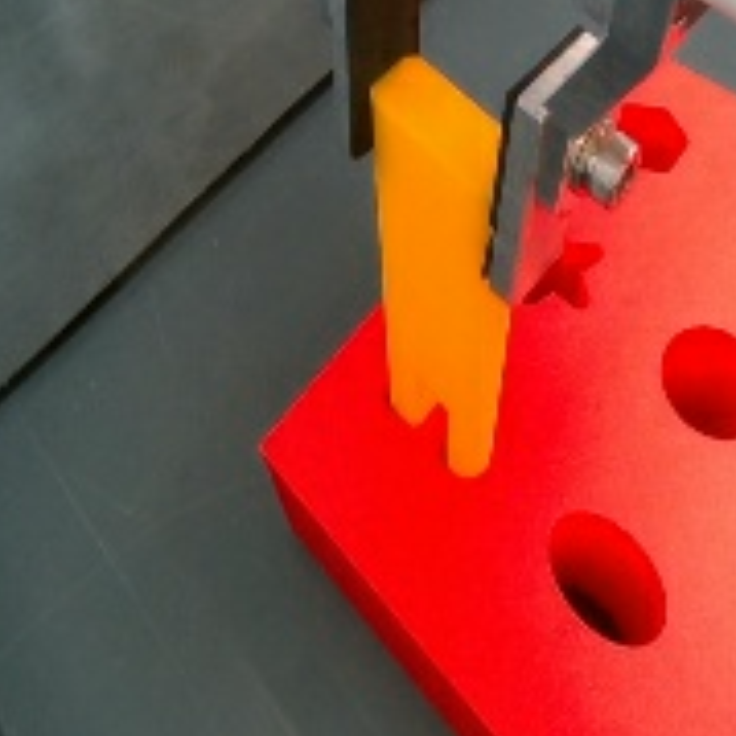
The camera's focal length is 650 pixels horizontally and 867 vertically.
Question: What's the depth to the surface at x=725, y=729?
Answer: The camera sees the surface at x=725, y=729 at a depth of 17.2 centimeters.

Question: Which one is farther, camera-wise: the surface at x=520, y=672 or the surface at x=659, y=355?
Answer: When the surface at x=520, y=672 and the surface at x=659, y=355 are compared by camera distance, the farther is the surface at x=659, y=355.

Question: distance camera the surface at x=244, y=627
Answer: The depth of the surface at x=244, y=627 is 25.3 centimeters.

Question: Tell me how far it is between the surface at x=417, y=199 and the surface at x=520, y=672.
Answer: The surface at x=417, y=199 and the surface at x=520, y=672 are 10.6 centimeters apart.

Question: How far is the surface at x=417, y=199 from me, looking through this camera?
Answer: The surface at x=417, y=199 sits 15.5 centimeters from the camera.

Question: what depth is the surface at x=96, y=84 at
Answer: The distance from the camera to the surface at x=96, y=84 is 32.5 centimeters.

Question: Tell me how far into the scene the surface at x=413, y=487 sits, measured from the camera.
Answer: Along the camera's viewing axis, the surface at x=413, y=487 is 21.4 centimeters out.

Question: dist the surface at x=413, y=487 to the surface at x=96, y=84?
Answer: Measured in 3D, the distance from the surface at x=413, y=487 to the surface at x=96, y=84 is 23.2 centimeters.

